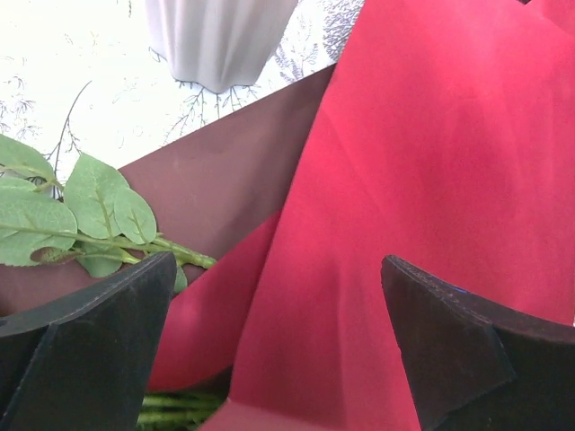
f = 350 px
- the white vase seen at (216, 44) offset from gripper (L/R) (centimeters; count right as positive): -3.0
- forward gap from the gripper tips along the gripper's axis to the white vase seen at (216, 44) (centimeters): 9.2
